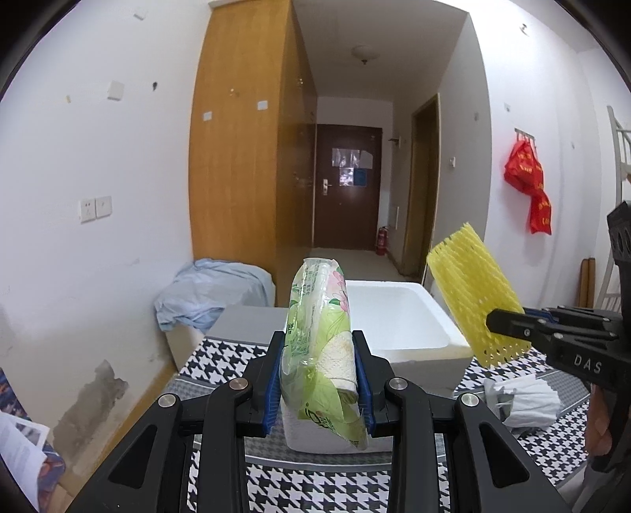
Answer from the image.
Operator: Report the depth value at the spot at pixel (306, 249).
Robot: 3.144 m
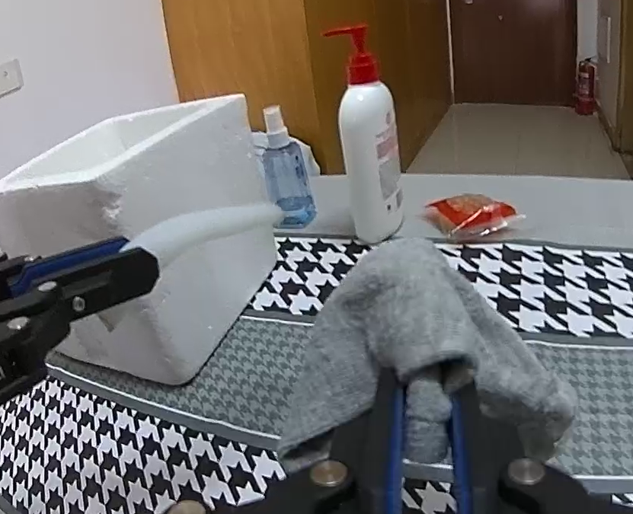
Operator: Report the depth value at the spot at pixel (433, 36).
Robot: 2.956 m
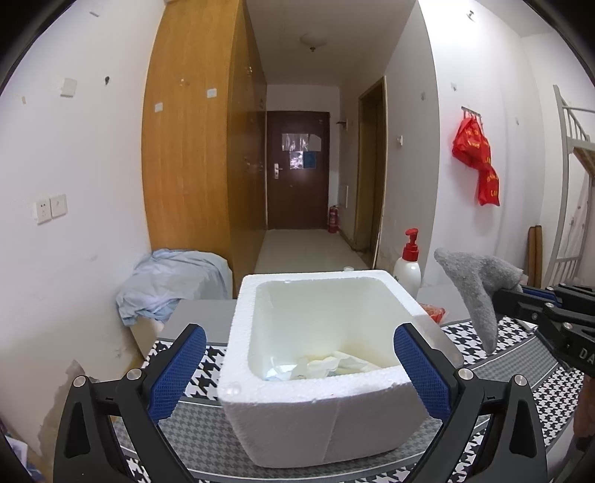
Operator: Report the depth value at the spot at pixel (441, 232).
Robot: 1.283 m
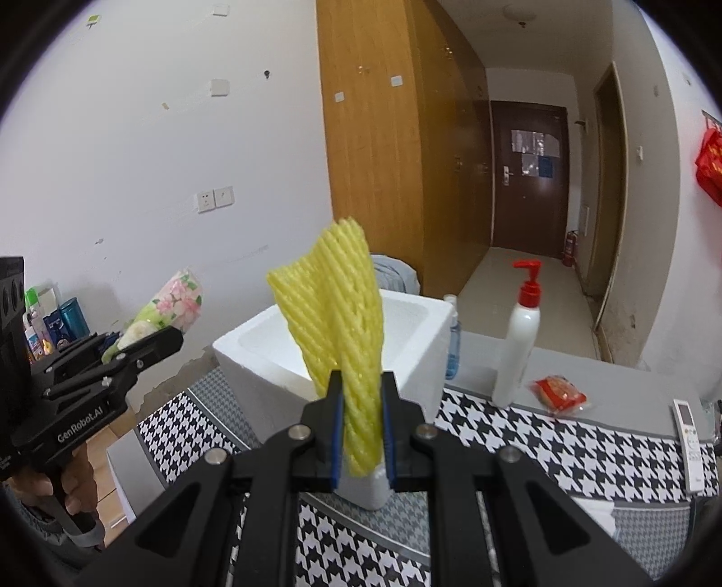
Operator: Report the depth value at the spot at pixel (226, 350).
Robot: 0.225 m
